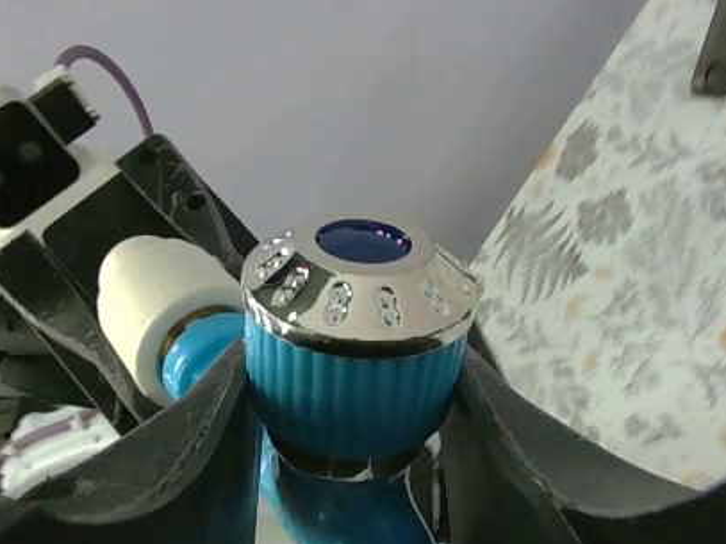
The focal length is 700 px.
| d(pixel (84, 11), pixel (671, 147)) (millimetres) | 523 |
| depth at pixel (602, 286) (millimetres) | 591 |
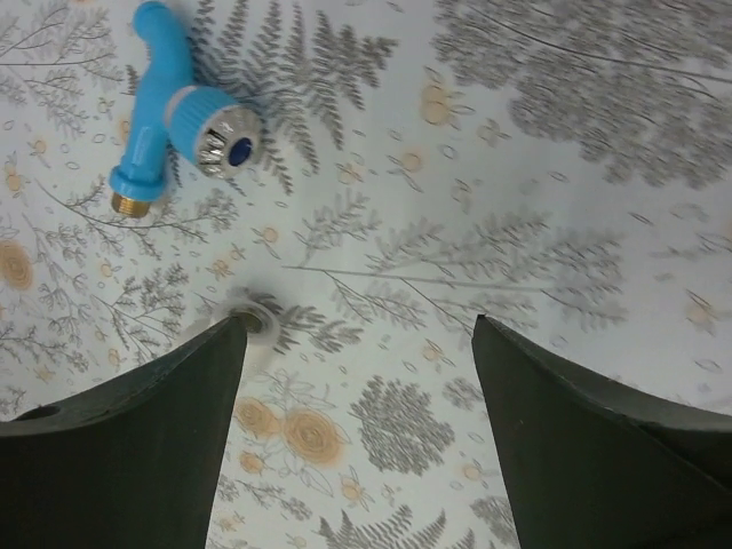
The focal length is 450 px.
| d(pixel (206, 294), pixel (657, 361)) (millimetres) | 241 |
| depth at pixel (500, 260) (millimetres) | 207 |
